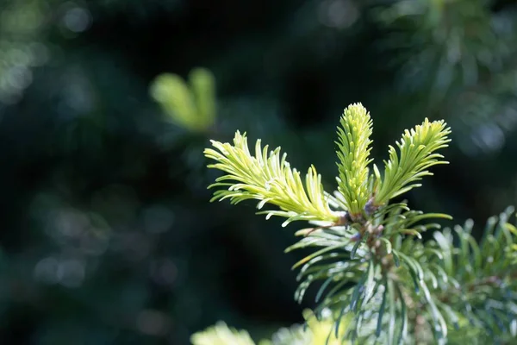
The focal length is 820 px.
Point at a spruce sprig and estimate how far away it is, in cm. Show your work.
Location: (268, 181)
Edge pixels: (204, 152), (339, 216)
Apparent span = sqrt((339 - 204)^2 + (216 - 152)^2) = 149 px
True span ≈ 5.0 cm
Distance from the camera = focal length * true span / apparent span = 820 * 5.0 / 149 = 27.5 cm
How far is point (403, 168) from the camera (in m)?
0.265
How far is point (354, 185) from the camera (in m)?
0.271
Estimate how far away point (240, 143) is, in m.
0.273
